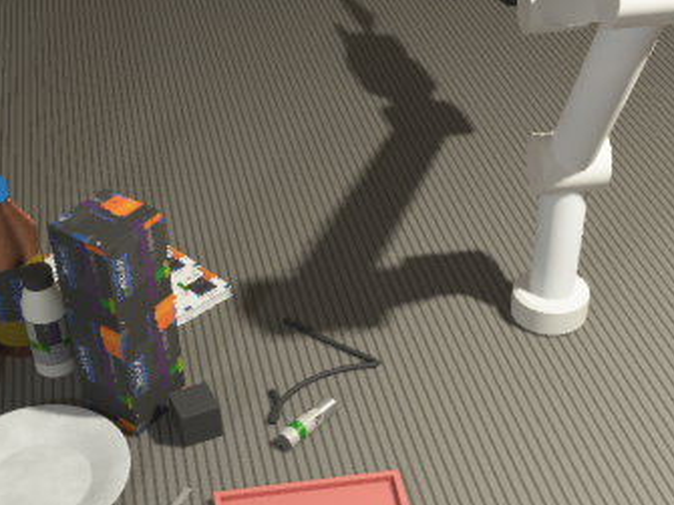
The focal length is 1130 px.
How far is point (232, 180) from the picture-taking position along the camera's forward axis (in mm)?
1392

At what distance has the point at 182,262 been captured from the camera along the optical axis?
4.049 ft

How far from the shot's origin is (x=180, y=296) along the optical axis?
118.4 centimetres

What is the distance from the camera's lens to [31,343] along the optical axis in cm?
108.5

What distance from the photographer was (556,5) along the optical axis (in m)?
1.093

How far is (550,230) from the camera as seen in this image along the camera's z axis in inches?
42.80

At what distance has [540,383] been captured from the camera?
3.560 ft

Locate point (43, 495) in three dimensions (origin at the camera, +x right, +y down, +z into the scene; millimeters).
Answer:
(-259, 215, 967)

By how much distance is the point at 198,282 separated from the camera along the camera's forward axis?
3.949 feet

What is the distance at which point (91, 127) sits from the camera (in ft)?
4.949
